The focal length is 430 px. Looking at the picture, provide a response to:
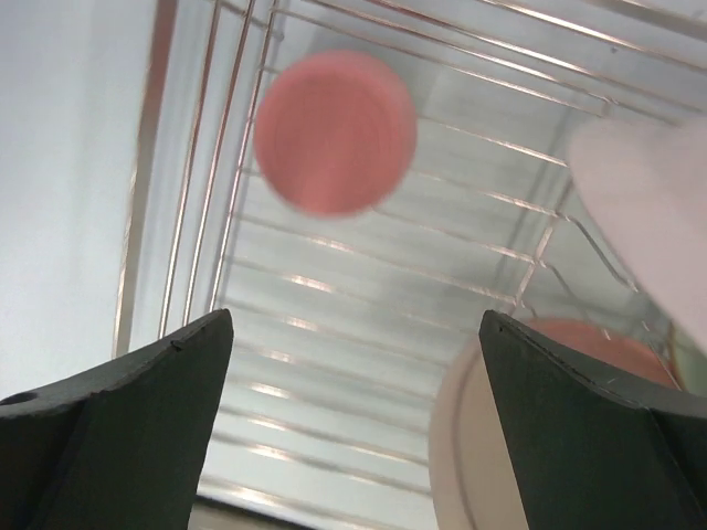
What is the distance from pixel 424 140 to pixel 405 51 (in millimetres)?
54

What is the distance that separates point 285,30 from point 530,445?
0.258 meters

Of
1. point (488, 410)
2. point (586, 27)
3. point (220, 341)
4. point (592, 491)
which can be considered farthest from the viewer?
point (586, 27)

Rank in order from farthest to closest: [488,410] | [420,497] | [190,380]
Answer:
[420,497] > [488,410] > [190,380]

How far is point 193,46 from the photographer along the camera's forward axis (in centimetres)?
26.5

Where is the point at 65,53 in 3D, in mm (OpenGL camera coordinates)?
(-185, 135, -269)

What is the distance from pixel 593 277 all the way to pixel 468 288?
0.088m

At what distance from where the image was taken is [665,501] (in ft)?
0.206

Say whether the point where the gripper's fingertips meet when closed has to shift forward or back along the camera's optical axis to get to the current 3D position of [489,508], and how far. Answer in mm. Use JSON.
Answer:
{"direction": "forward", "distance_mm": 42}

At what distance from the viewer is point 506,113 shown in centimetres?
27.0

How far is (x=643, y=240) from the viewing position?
0.516 feet

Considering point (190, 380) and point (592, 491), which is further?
point (190, 380)

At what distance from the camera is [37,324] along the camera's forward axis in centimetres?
33.9

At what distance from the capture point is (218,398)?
0.135 m

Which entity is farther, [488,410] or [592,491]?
[488,410]

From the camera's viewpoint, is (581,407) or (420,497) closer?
(581,407)

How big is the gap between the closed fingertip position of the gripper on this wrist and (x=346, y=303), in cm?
17.0

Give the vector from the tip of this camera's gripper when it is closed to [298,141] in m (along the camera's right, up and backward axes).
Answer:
(-0.020, 0.063, -0.007)

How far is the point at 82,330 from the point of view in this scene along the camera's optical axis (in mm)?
339

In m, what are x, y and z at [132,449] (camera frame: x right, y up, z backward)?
(-0.044, -0.036, -0.084)

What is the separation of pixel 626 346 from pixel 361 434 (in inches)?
8.24

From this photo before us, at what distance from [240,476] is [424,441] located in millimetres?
168

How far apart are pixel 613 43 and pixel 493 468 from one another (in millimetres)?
250

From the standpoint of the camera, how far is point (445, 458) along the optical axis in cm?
20.8

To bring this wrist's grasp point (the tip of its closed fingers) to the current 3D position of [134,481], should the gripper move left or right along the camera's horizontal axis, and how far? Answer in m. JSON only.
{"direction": "left", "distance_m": 0.043}

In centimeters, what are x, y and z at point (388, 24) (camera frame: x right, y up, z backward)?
(1.8, 14.4, -25.5)

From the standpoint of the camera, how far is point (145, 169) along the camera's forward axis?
292 millimetres
